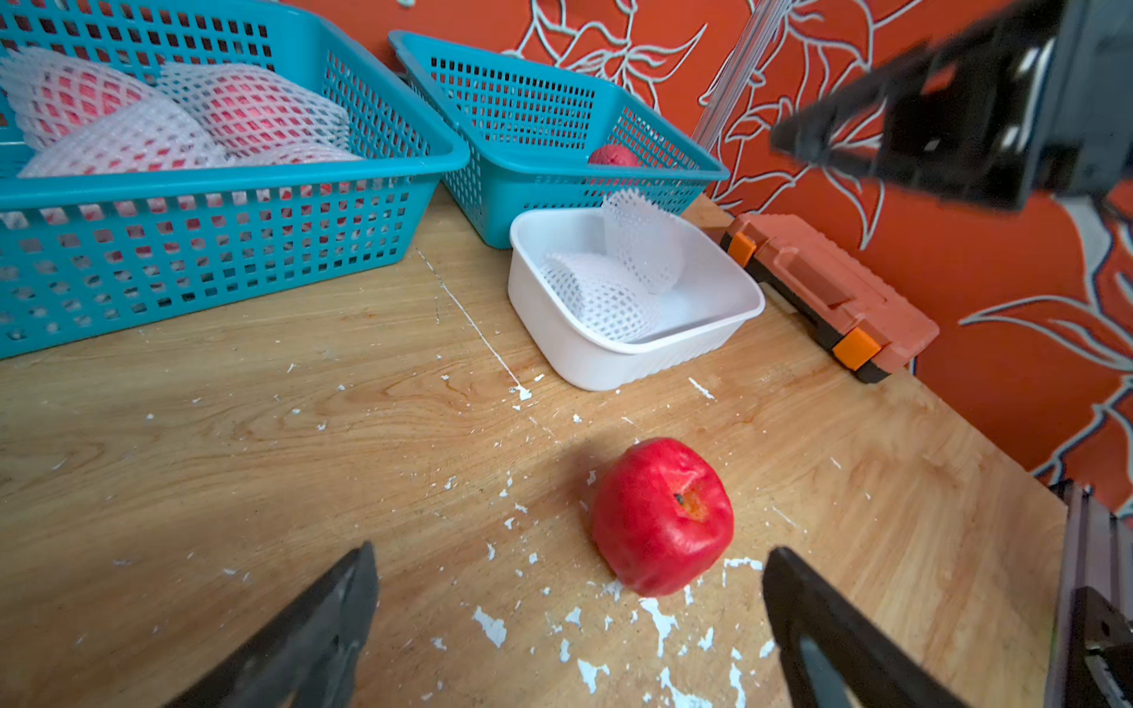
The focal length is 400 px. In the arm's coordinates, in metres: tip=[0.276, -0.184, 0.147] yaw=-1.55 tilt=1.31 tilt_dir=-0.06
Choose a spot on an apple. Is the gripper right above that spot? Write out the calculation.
Apple: pixel (662, 515)
Going straight down, the gripper lands at: (480, 681)
Gap right in the image: about 0.069 m
Gap up in the image: about 0.054 m
Image right, in the arm's axes = (cos(yaw), sin(yaw)) = (cos(-1.55), sin(-1.55)) = (0.021, -1.000)
Image up, in the arm's axes = (-sin(yaw), cos(yaw)) = (1.000, 0.021)
Move = gap right * image right + gap up * image up = 0.069 * (0.021, -1.000) + 0.054 * (1.000, 0.021) = (0.055, -0.068) m
New position = tip + move = (0.276, -0.184) + (0.055, -0.068) = (0.331, -0.252) m
Distance to move = sqrt(0.055^2 + (-0.068)^2) = 0.087 m
Lined up (within 0.02 m)? 0.087 >= 0.02, so no
